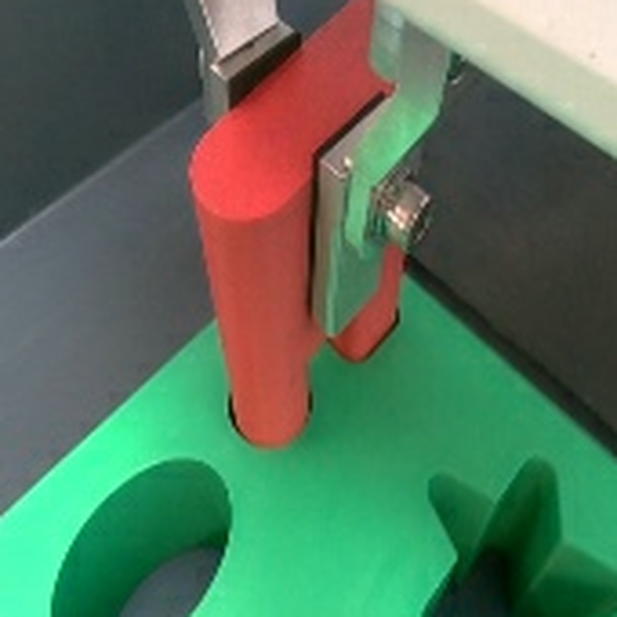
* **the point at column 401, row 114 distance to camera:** 10.9 cm.
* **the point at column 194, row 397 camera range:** 17.8 cm.
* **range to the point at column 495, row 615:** 18.9 cm.
